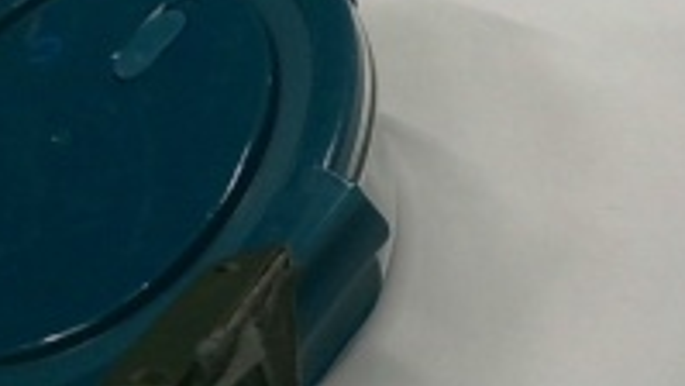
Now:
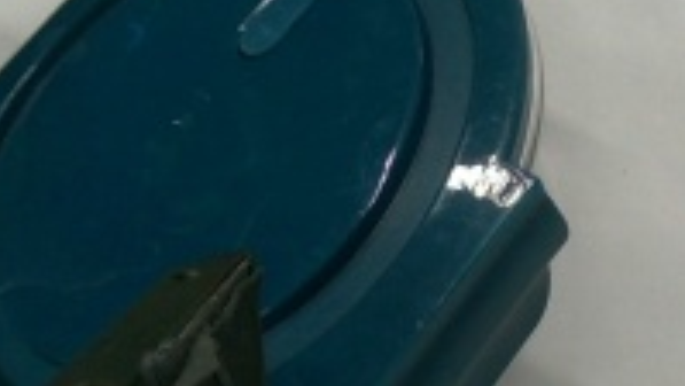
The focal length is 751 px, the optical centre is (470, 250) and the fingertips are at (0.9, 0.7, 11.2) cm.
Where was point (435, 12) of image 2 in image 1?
[285, 41]
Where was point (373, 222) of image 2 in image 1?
[221, 223]
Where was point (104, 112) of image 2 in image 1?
out of view
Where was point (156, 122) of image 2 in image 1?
[36, 138]
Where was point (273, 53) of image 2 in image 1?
[143, 77]
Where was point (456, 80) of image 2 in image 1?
[297, 102]
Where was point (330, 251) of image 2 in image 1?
[182, 249]
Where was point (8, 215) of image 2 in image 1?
out of view
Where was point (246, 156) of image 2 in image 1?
[114, 168]
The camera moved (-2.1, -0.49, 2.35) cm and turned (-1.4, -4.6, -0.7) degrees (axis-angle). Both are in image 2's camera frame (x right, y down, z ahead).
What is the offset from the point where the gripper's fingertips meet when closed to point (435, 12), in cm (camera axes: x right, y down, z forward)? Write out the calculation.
Same point in image 1: (285, 41)
Lens distortion: small
With the camera's turn undone = (285, 41) rotated by (1.4, 4.6, 0.7) degrees = (349, 23)
Shift in x = 349 - 435 = -86 px
Pixels from centre = 349 - 470 = -121 px
Depth = (focal length * move right - pixels from centre * move ahead) / shift = (751 * (-2.1) - (-121) * 2.35) / (-86) = (-1577.1 - (-284.35)) / (-86) = -1292.75 / (-86) = 15.0 cm
Right of the camera = (x - centre x) * depth / focal length = (435 - 470) * 15.0 / 751 = -0.7 cm
Down from the camera = (y - centre y) * depth / focal length = (12 - 250) * 15.0 / 751 = -4.8 cm
From the fingertips = (right, down, depth) - fingertips = (-0.7, -4.8, 15.0) - (0.9, 0.7, 11.2) = (-1.6, -5.5, 3.8) cm
Is that point where the fingertips would close? no
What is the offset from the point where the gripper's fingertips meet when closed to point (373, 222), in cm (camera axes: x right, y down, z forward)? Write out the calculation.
Same point in image 1: (221, 223)
Lens distortion: small
With the camera's turn undone = (221, 223) rotated by (1.4, 4.6, 0.7) degrees = (287, 203)
Shift in x = 287 - 373 = -86 px
Pixels from centre = 287 - 470 = -183 px
Depth = (focal length * move right - pixels from centre * move ahead) / shift = (751 * (-2.1) - (-183) * 2.35) / (-86) = (-1577.1 - (-430.05)) / (-86) = -1147.05 / (-86) = 13.3 cm
Right of the camera = (x - centre x) * depth / focal length = (373 - 470) * 13.3 / 751 = -1.7 cm
Down from the camera = (y - centre y) * depth / focal length = (222 - 250) * 13.3 / 751 = -0.5 cm
From the fingertips = (right, down, depth) - fingertips = (-1.7, -0.5, 13.3) - (0.9, 0.7, 11.2) = (-2.6, -1.2, 2.1) cm
Is that point where the fingertips would close? no
